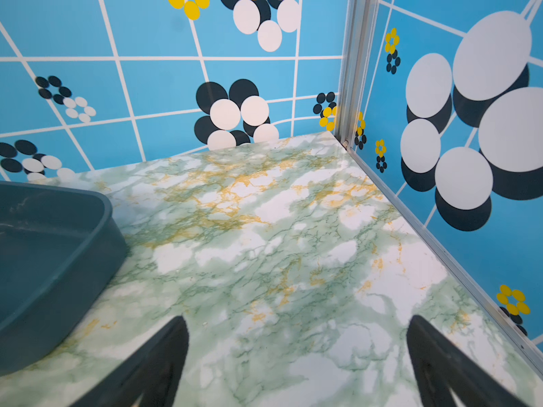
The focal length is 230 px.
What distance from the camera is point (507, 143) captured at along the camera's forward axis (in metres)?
0.23

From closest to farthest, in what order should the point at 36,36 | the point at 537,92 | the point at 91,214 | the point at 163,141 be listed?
1. the point at 537,92
2. the point at 91,214
3. the point at 36,36
4. the point at 163,141

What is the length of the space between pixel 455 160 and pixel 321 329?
0.27m

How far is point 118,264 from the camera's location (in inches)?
10.81

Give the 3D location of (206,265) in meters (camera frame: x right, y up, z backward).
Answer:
(-0.075, -0.068, -0.278)

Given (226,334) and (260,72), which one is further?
(260,72)

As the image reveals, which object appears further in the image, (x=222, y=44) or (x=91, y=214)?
(x=222, y=44)

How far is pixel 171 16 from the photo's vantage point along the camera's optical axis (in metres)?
0.34

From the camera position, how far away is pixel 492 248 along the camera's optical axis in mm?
260

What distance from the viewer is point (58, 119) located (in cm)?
38.5

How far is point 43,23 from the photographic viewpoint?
0.32 meters

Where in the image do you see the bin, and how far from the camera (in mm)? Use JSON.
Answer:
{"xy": [93, 253], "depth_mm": 237}

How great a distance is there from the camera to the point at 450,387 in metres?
0.06

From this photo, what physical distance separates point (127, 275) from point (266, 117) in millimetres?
349

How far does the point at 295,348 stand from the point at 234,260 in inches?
4.48

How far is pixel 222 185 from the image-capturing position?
1.250 feet

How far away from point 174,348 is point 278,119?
0.45 m

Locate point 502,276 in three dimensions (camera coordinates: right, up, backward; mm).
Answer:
(282, -84, -254)
